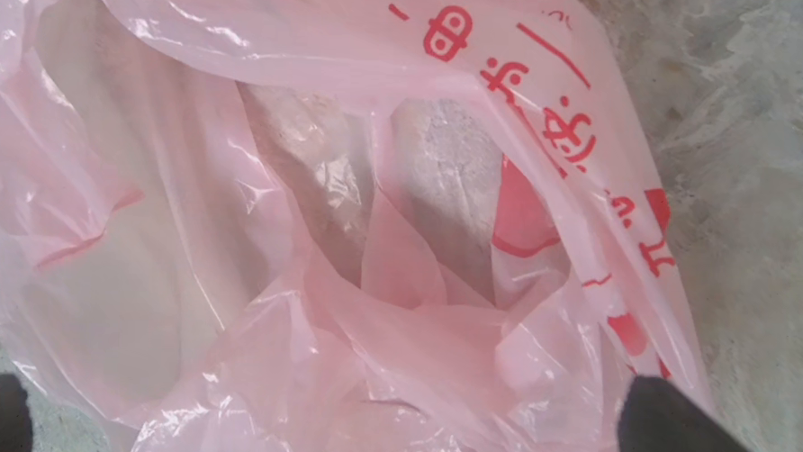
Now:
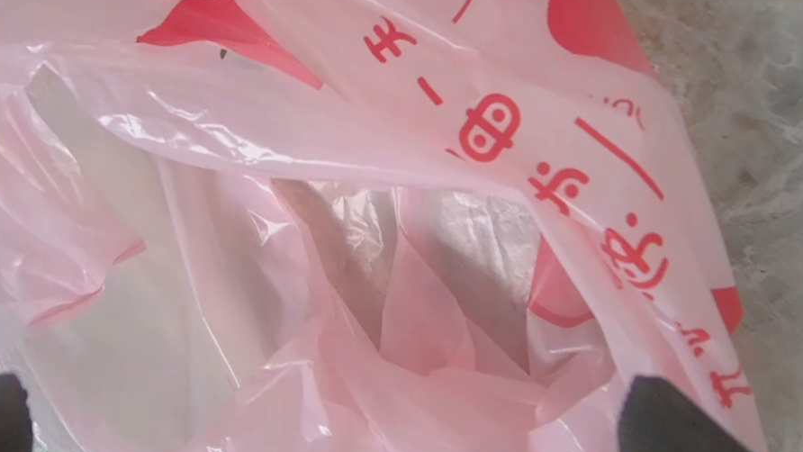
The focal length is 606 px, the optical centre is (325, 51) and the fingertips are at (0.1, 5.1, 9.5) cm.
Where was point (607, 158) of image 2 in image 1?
[543, 54]
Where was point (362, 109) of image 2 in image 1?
[343, 19]
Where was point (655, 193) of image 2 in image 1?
[583, 82]
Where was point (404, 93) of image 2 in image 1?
[378, 13]
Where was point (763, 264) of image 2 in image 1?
[692, 189]
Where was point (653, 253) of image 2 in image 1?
[583, 130]
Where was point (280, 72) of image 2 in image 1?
out of view
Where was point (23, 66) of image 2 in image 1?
out of view
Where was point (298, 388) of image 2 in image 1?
[287, 315]
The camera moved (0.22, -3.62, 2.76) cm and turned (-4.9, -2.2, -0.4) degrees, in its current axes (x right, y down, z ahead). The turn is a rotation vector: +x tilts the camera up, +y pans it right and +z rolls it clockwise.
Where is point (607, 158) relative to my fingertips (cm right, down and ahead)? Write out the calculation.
In image 1: (543, 54)
Lens distortion: small
Without the rotation = (543, 54) rotated by (4.9, 2.2, 0.4) degrees = (571, 3)
Shift in y = 3 - 158 = -155 px
Pixels from centre = 3 - 51 = -48 px
Depth = (focal length * move down - pixels from centre * move ahead) / shift = (606 * (-3.62) - (-48) * 2.76) / (-155) = (-2193.72 - (-132.48)) / (-155) = -2061.24 / (-155) = 13.3 cm
Right of the camera = (x - centre x) * depth / focal length = (607 - 325) * 13.3 / 606 = 6.2 cm
Down from the camera = (y - centre y) * depth / focal length = (158 - 51) * 13.3 / 606 = 2.3 cm
From the fingertips = (right, down, depth) - fingertips = (6.2, 2.3, 13.3) - (0.1, 5.1, 9.5) = (6.1, -2.8, 3.8) cm
Between the fingers? no
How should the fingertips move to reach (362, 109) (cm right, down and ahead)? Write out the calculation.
In image 1: (343, 19)
Lens distortion: small
Without the rotation = (343, 19) rotated by (4.9, 2.2, 0.4) degrees = (367, -33)
Shift in y = -33 - 109 = -142 px
Pixels from centre = -33 - 51 = -84 px
Depth = (focal length * move down - pixels from centre * move ahead) / shift = (606 * (-3.62) - (-84) * 2.76) / (-142) = (-2193.72 - (-231.84)) / (-142) = -1961.88 / (-142) = 13.8 cm
Right of the camera = (x - centre x) * depth / focal length = (362 - 325) * 13.8 / 606 = 0.8 cm
Down from the camera = (y - centre y) * depth / focal length = (109 - 51) * 13.8 / 606 = 1.3 cm
From the fingertips = (right, down, depth) - fingertips = (0.8, 1.3, 13.8) - (0.1, 5.1, 9.5) = (0.7, -3.8, 4.3) cm
Between the fingers? no
